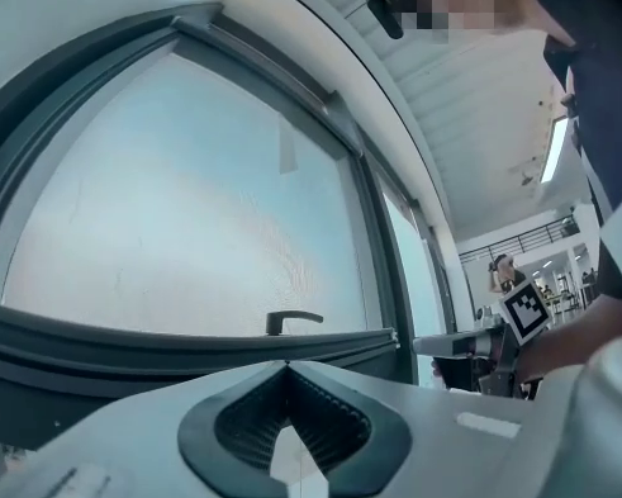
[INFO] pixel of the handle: <275, 322>
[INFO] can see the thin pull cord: no
